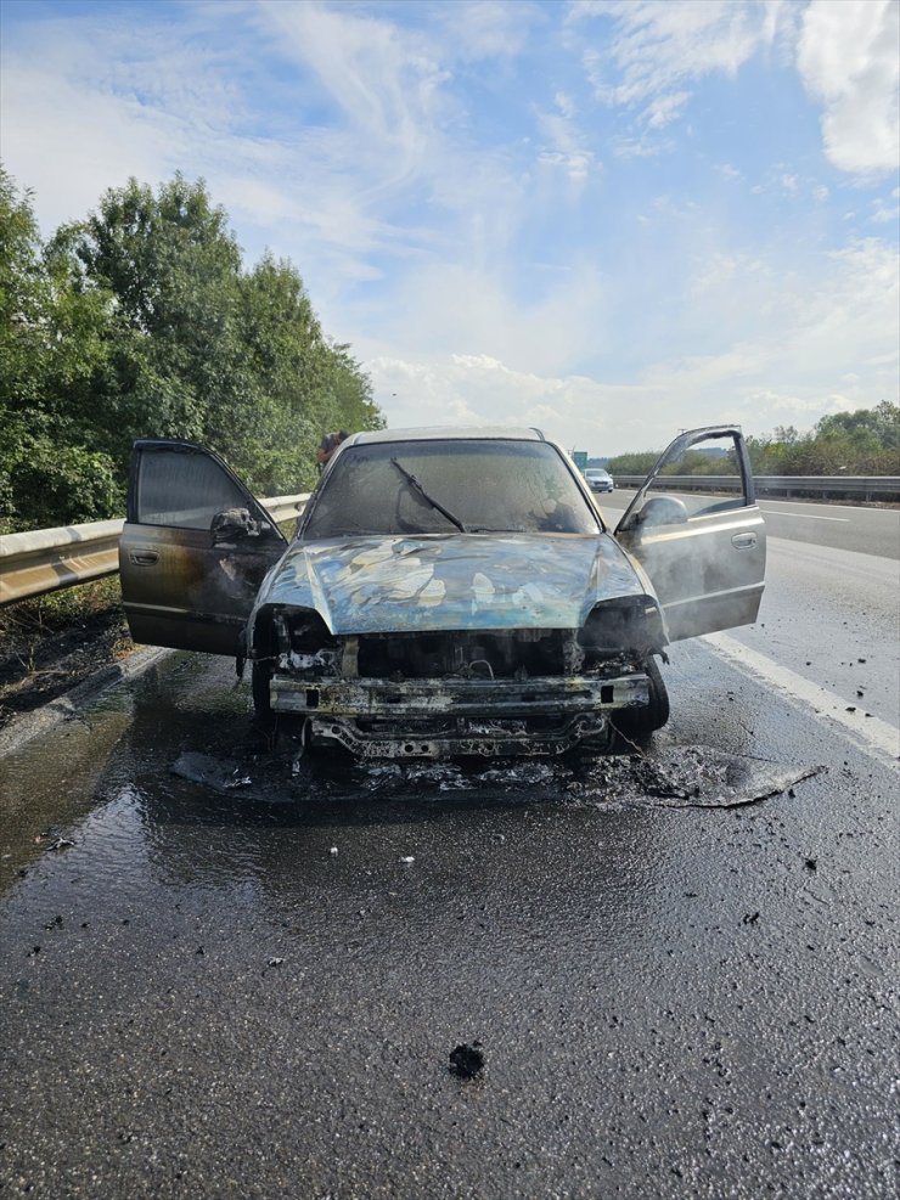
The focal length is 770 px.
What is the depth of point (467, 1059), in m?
1.729
